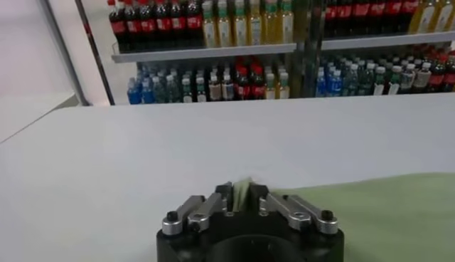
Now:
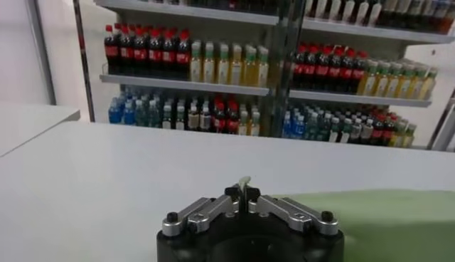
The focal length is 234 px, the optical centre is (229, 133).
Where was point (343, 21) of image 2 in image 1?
out of view
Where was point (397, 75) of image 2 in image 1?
out of view
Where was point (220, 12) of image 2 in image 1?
out of view
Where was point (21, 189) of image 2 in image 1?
out of view
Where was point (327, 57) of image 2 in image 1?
out of view
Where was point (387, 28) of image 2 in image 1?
out of view
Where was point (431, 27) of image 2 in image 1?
out of view
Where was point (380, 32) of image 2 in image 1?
out of view
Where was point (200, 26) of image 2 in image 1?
out of view
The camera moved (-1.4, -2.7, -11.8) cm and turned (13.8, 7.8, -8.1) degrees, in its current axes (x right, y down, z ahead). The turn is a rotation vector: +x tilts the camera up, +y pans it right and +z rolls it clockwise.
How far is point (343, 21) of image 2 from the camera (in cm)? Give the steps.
In image 1: out of view, so can't triangulate
Estimated depth ≈ 121.8 cm
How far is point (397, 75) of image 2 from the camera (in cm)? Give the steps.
In image 1: out of view, so can't triangulate
Estimated depth ≈ 129.7 cm
